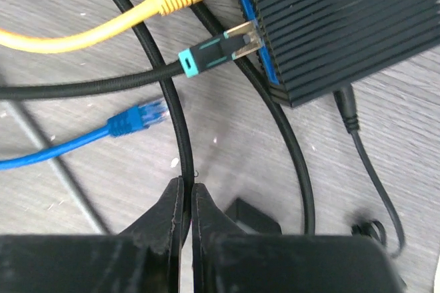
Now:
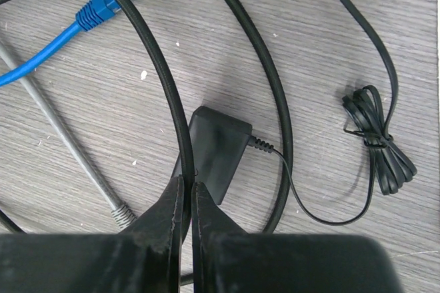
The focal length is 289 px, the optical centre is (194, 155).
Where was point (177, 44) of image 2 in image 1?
[214, 140]
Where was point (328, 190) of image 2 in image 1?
hidden
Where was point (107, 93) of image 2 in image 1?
[132, 173]
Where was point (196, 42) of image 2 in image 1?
[234, 142]
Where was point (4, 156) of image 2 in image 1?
[6, 214]
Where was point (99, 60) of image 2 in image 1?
[127, 142]
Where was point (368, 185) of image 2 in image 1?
hidden
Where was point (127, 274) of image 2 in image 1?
on the gripper
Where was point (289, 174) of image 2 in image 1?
hidden
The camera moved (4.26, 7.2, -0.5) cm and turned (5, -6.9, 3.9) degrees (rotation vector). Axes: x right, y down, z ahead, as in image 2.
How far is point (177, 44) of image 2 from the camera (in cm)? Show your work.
Match in image 1: (214, 140)
Lens distortion: small
Corrected for the turn = (214, 140) rotated by (-5, 6.9, -3.9) degrees = (249, 163)
Parallax in y = 163 − 44 = 119 px
Pixels from centre = 163 − 155 = 8 px
Depth = (focal length × move down − pixels from centre × move ahead) / parallax = (289 × 7.2 − 8 × (-0.5)) / 119 = (2080.8 − (-4)) / 119 = 2084.8 / 119 = 17.5 cm
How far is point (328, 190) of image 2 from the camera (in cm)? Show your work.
Match in image 1: hidden, so can't triangulate
Depth ≈ 18.2 cm
